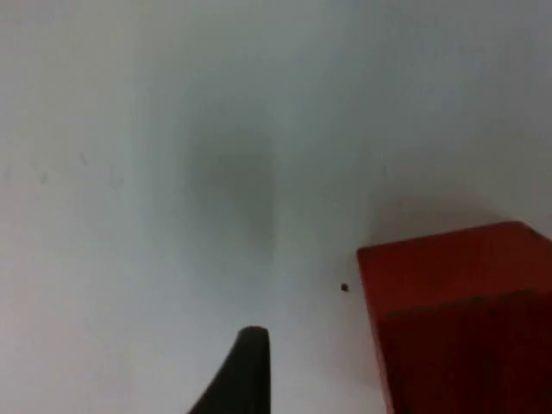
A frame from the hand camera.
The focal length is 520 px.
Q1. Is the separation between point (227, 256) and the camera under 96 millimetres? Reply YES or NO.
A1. NO.

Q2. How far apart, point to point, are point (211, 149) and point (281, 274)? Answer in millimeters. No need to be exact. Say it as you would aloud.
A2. Forty-six millimetres.

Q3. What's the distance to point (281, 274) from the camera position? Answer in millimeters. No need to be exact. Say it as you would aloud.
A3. One hundred seventy millimetres.

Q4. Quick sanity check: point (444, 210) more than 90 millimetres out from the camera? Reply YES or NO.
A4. YES.

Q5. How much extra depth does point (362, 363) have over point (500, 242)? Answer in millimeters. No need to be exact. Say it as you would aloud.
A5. Twenty-seven millimetres.

